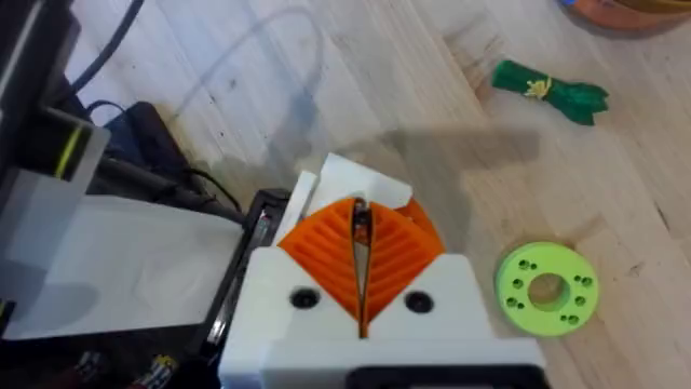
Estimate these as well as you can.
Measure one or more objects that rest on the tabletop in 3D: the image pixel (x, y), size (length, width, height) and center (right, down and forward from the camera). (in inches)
green cloth bundle: [579, 102]; [3.8, 1.2, 1.0]; [7.0, -3.6, 13.7] in
lime green plastic ring: [578, 300]; [3.5, 3.4, 0.7]; [7.5, 3.5, 14.8] in

